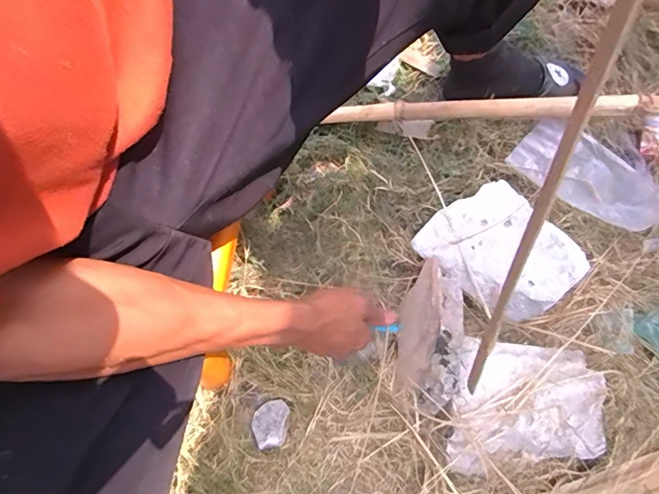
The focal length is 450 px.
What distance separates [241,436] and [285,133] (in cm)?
43.7

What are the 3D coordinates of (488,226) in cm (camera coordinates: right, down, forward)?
(21.3, -2.8, 59.4)

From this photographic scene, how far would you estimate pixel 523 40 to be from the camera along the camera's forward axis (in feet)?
2.46

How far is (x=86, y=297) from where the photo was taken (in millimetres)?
294

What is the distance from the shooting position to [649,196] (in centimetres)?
62.3

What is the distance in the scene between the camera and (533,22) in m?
0.74

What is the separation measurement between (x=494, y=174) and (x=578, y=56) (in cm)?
27.1

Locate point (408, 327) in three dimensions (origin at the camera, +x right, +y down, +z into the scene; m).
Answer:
(0.110, 0.111, 0.621)

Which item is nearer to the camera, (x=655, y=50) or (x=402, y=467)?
(x=402, y=467)

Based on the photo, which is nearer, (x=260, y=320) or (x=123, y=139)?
(x=123, y=139)

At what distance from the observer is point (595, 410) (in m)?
0.54

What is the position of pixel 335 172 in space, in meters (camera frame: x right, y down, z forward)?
(0.011, -0.119, 0.718)

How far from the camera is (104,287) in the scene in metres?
0.30

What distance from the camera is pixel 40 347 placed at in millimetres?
268

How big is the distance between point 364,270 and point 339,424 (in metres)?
0.22

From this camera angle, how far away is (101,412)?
1.011ft

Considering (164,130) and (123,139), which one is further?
(164,130)

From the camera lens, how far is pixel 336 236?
68.8 centimetres

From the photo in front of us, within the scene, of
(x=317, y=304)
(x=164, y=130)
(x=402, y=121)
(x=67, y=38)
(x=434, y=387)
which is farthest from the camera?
(x=402, y=121)

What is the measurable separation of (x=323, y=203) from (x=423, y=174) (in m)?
0.16

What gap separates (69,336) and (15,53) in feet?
0.51

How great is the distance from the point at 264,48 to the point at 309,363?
1.398 ft

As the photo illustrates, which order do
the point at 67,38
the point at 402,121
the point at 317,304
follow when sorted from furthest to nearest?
the point at 402,121 → the point at 317,304 → the point at 67,38
